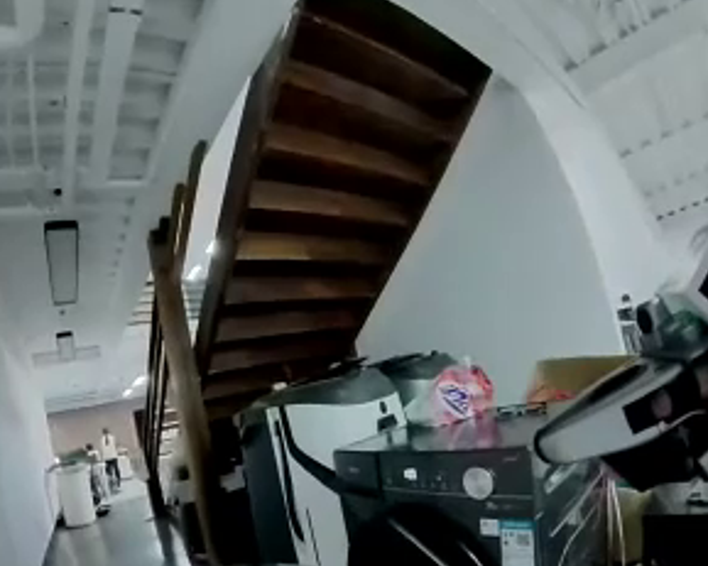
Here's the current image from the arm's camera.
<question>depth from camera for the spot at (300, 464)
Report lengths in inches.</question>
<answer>Approx. 51.3 inches.</answer>
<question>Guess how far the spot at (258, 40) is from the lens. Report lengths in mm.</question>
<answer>Approx. 1417 millimeters.</answer>
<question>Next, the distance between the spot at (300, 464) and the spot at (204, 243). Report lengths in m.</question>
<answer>Approx. 1.611 meters.</answer>
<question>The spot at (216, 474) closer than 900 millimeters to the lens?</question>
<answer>Nope.</answer>
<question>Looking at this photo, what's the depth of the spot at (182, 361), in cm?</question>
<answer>Approx. 210.1 centimeters.</answer>
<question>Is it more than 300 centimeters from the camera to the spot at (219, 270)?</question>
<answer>Nope.</answer>
